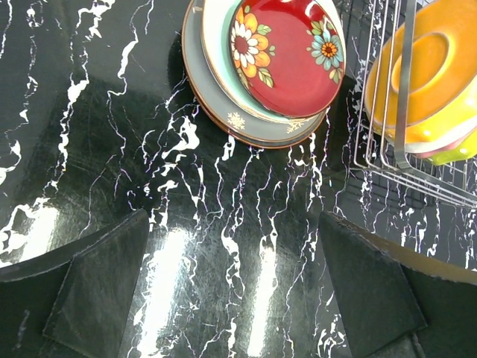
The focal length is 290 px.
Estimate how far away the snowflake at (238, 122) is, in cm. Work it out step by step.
Physical span ≈ 2.5 cm
Edges: (228, 113), (244, 128)
Span in the image = sqrt((244 - 228)^2 + (128 - 113)^2) = 22 px
Depth = focal length * physical span / span in the image = 290 * 2.5 / 22 = 33.0 cm
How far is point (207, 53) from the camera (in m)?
0.307
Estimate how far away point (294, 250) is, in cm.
39.4
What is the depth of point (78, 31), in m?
0.303
